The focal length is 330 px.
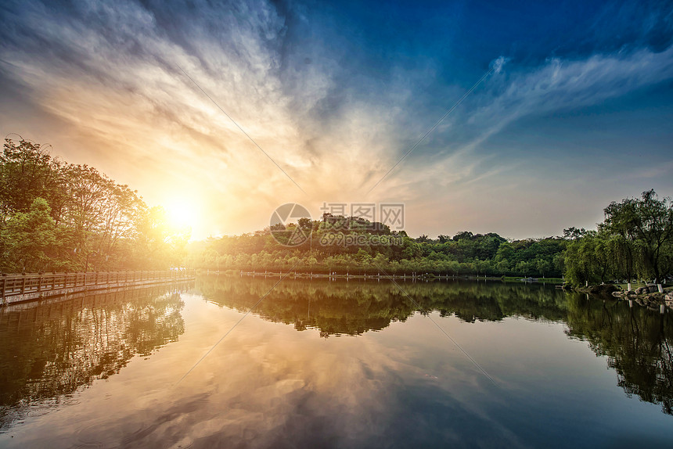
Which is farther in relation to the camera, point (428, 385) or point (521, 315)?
point (521, 315)

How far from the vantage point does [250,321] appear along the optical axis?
1659cm

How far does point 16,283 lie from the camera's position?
1961 centimetres

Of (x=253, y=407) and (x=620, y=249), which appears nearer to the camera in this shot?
(x=253, y=407)

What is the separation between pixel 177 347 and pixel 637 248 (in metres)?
42.2

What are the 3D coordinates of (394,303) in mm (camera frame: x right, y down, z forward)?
(4513, 6232, 25516)

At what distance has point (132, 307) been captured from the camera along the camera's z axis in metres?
19.8

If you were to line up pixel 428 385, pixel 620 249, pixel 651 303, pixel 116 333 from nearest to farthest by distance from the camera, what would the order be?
pixel 428 385, pixel 116 333, pixel 651 303, pixel 620 249

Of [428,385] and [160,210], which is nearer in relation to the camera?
[428,385]

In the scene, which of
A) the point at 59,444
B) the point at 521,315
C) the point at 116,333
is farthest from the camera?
the point at 521,315

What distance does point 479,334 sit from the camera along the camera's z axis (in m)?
14.7

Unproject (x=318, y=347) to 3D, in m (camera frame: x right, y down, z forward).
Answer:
(-0.66, 4.41, 11.64)

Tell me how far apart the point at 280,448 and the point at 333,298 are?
77.3 ft

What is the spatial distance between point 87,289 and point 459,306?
100ft

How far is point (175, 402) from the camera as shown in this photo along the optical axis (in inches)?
267

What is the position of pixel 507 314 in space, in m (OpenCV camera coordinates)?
(11.17, 5.91, 21.25)

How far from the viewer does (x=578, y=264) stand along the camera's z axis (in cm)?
4334

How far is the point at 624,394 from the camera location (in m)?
7.74

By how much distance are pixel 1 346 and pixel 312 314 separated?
41.9ft

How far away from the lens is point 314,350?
11.3 m

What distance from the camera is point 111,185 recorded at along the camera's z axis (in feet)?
123

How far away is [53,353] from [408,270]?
75094 mm

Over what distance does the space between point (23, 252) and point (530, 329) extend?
33382 mm
